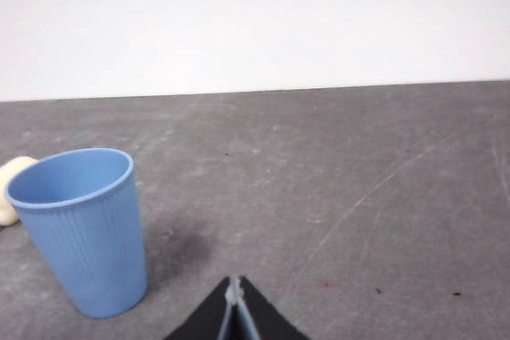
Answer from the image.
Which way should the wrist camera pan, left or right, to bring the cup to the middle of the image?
left
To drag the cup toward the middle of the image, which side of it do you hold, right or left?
right
